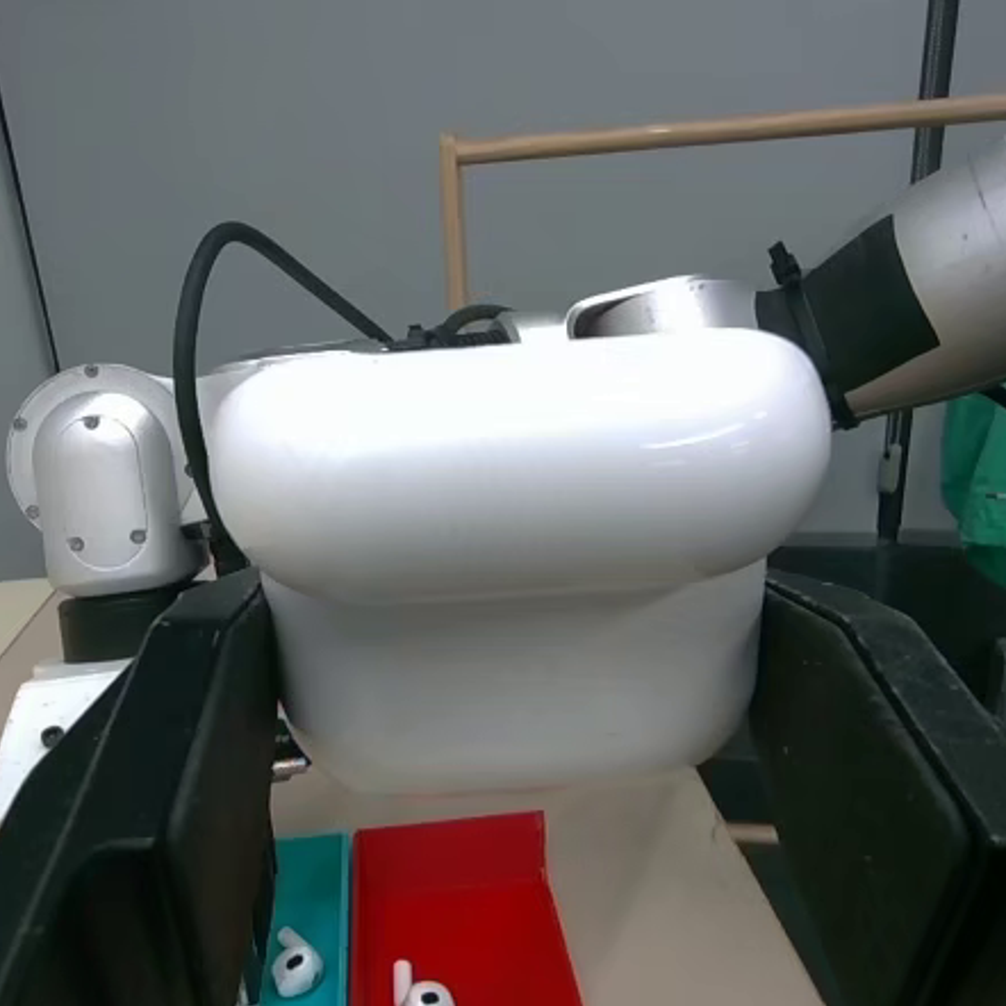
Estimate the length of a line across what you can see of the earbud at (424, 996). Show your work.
Physical size ≈ 1.8 cm
Edges: (394, 996), (451, 996)
Size in the image = 451 - 394 = 57 px
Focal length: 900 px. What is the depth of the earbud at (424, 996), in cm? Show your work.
Depth = focal length × physical size / size in the image = 900 × 1.8 / 57 = 28.4 cm
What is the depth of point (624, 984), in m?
0.289
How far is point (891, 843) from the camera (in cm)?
6.6
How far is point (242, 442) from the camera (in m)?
0.072
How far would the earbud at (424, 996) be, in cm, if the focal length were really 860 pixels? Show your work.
Depth = focal length × physical size / size in the image = 860 × 1.8 / 57 = 27.2 cm
